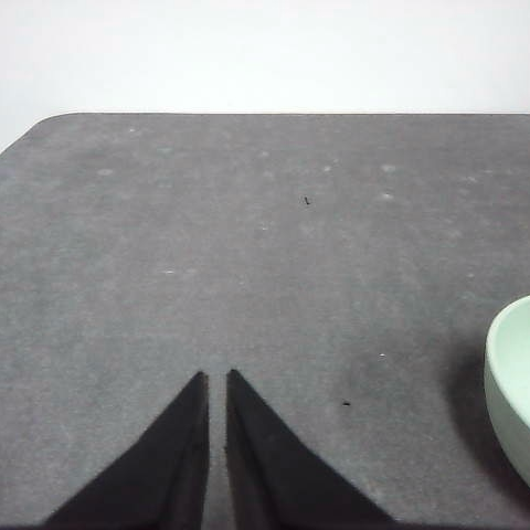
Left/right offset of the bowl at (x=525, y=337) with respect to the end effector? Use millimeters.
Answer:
Approximately 152 mm right.
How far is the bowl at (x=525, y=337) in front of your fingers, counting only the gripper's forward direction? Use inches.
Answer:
4.7 in from the fingertips.
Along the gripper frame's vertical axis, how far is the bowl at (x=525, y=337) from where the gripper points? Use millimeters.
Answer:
It's 51 mm down in the gripper's frame.
